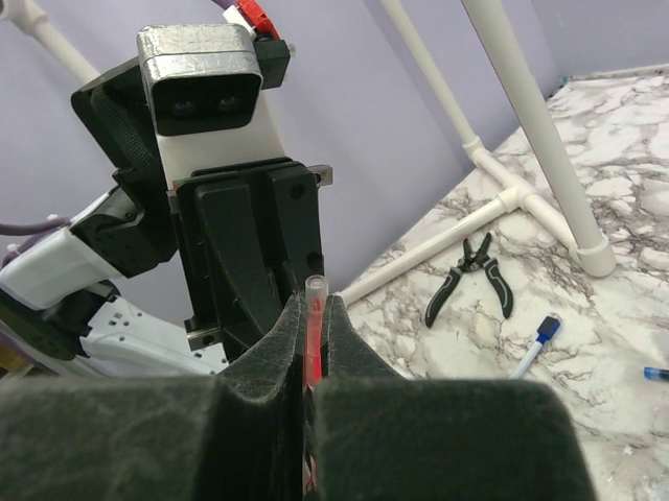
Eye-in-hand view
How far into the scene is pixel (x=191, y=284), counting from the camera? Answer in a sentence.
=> From the lens, pixel (x=191, y=284) is about 205 mm away.
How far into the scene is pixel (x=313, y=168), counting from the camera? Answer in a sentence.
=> From the lens, pixel (x=313, y=168) is about 200 mm away.
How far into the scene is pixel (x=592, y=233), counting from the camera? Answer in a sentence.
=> From the lens, pixel (x=592, y=233) is about 423 mm away.
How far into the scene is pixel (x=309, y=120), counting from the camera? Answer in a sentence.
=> From the lens, pixel (x=309, y=120) is about 690 mm away.
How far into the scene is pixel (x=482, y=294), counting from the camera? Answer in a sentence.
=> From the lens, pixel (x=482, y=294) is about 550 mm away.
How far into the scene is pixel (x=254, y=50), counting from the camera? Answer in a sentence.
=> From the lens, pixel (x=254, y=50) is about 162 mm away.
